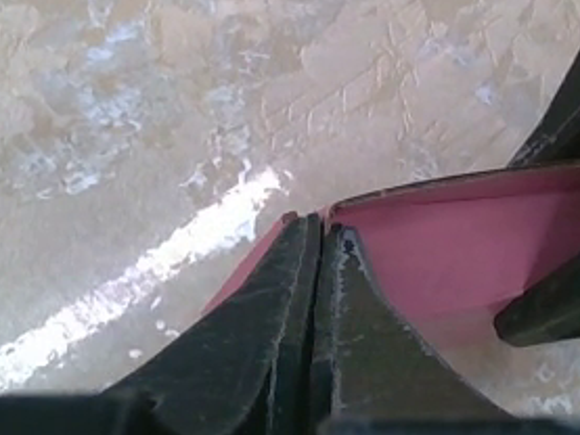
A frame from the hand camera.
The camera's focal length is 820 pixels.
**Question:** At what distance from the camera does the spot at pixel (300, 162) appear? Round it. Tell me briefly.
**Answer:** Close to 26 centimetres.

**Question:** How much distance separates the camera from the spot at pixel (266, 201)? Round it. Tell me briefly.
**Answer:** Estimated at 25 centimetres.

**Question:** does the spot at pixel (342, 164) exceed 10 centimetres in distance from the camera
(Y/N)
**Answer:** Y.

**Question:** Could you estimate how far the spot at pixel (103, 24) is from the camera? Round it. Tell me briefly.
**Answer:** I'd estimate 26 centimetres.

